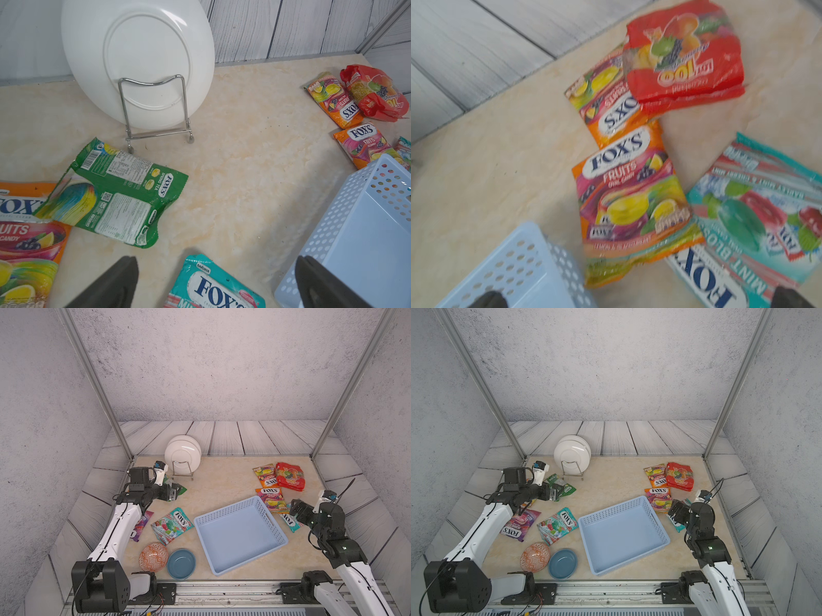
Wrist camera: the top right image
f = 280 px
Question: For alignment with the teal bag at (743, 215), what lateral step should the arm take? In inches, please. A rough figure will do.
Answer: Maybe 4 in right.

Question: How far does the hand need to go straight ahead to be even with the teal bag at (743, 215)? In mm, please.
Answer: 147 mm.

